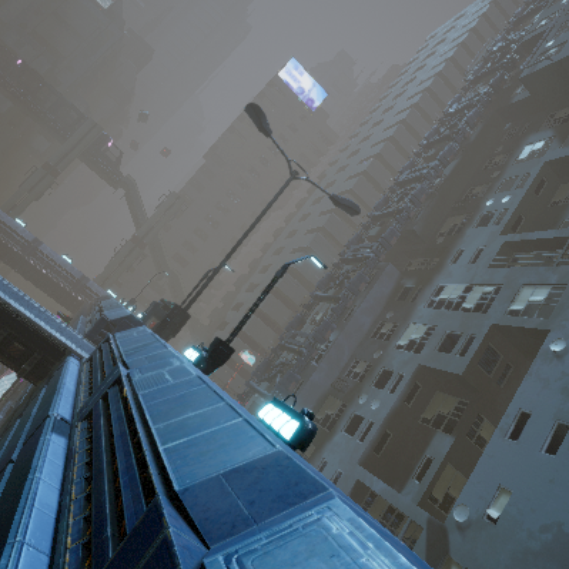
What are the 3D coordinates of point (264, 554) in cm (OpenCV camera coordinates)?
(-12, 154, 270)

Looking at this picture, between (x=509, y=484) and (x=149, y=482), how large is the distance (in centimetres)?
1658

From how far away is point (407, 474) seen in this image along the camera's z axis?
884 inches

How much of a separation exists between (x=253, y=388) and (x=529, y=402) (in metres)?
17.7

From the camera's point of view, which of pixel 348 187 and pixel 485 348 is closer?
pixel 485 348

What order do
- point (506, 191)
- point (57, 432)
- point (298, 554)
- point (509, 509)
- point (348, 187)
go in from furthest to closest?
point (348, 187)
point (506, 191)
point (509, 509)
point (57, 432)
point (298, 554)

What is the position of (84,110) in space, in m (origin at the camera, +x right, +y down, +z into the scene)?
(-32.88, -28.71, 72.23)

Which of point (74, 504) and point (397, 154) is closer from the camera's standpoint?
point (74, 504)

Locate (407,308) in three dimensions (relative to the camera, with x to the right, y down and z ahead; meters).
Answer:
(7.54, 1.43, 28.80)

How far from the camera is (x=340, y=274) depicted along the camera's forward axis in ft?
108

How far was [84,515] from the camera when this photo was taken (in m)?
4.75

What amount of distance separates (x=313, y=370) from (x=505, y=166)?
18.9m

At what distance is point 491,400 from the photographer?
74.2ft

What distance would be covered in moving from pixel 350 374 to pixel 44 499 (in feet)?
81.3

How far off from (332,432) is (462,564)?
10.5 m

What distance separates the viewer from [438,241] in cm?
3117

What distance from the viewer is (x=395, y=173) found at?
5685 centimetres

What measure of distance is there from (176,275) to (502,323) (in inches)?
1940

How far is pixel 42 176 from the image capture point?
55.1 m

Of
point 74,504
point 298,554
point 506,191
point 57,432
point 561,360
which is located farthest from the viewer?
point 506,191

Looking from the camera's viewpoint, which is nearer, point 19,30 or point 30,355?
point 30,355

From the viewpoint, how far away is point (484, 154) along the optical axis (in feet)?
113

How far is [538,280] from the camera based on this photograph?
2222 centimetres
